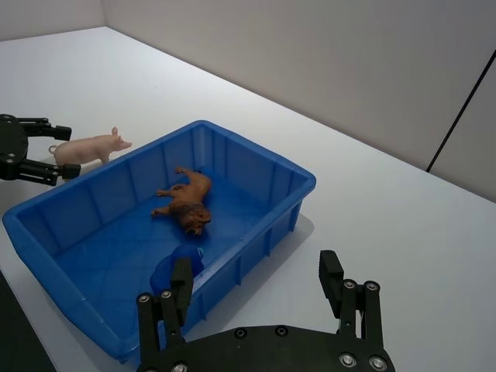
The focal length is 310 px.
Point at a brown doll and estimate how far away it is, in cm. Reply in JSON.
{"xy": [187, 204], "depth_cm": 33.2}
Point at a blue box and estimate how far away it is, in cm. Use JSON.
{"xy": [298, 187], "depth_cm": 33.9}
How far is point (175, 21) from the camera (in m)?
0.701
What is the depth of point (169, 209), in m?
0.343
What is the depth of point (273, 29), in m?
0.550
